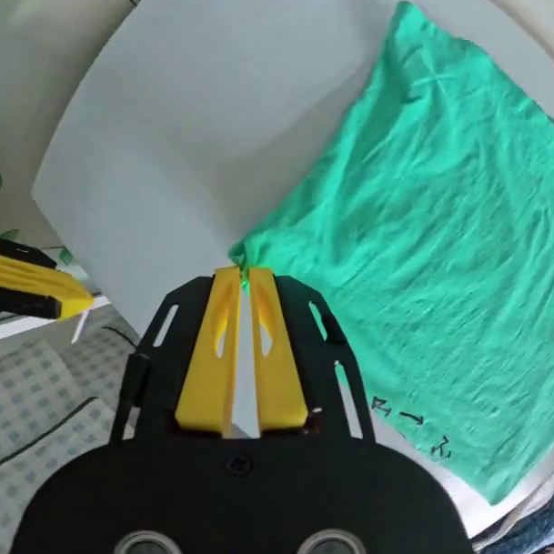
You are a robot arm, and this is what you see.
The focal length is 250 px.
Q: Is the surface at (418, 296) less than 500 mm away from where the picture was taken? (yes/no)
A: Yes.
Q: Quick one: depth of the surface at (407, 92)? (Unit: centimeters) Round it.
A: 16
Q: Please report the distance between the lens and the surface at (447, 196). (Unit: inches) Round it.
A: 7
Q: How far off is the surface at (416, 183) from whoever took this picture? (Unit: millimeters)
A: 183
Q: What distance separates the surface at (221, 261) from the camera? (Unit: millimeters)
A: 236
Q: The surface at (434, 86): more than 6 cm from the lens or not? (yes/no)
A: Yes.
